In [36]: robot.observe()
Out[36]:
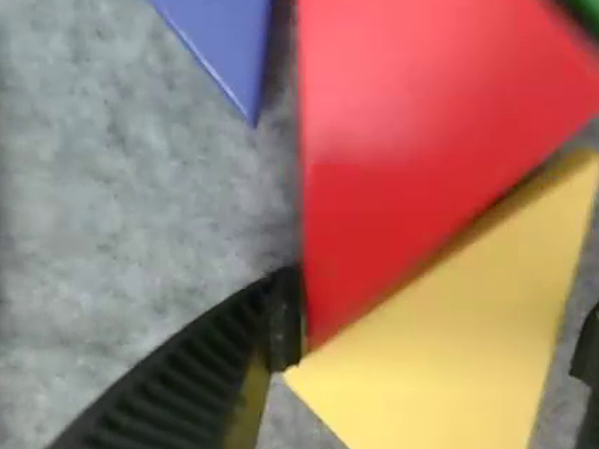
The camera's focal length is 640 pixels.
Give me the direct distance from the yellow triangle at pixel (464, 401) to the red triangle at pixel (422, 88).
61 mm
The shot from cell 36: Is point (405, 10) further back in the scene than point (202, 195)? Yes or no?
no
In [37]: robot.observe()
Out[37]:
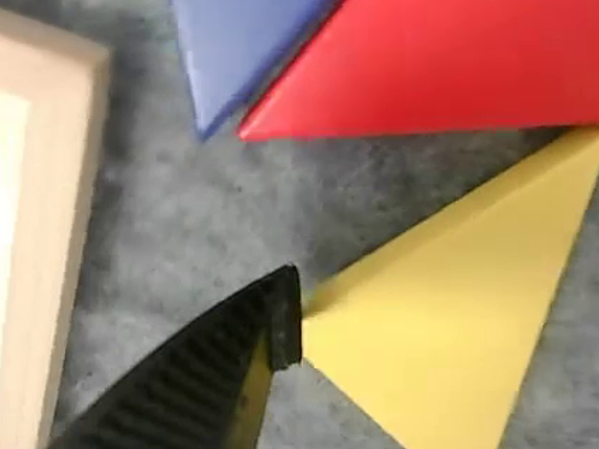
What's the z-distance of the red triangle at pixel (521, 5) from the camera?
88 mm
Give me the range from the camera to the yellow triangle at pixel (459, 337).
126 mm
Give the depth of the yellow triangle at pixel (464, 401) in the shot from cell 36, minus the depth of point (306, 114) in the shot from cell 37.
24 mm
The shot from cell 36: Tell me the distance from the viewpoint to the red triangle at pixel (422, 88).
105 mm
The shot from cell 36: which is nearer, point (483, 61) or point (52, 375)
point (483, 61)
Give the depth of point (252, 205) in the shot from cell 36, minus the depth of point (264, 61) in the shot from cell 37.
23 mm
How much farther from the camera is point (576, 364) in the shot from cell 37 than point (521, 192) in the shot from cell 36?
22 mm
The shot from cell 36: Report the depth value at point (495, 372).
122 mm
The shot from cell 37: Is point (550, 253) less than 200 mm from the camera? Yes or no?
yes
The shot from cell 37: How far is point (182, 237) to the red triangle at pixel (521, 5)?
77 mm
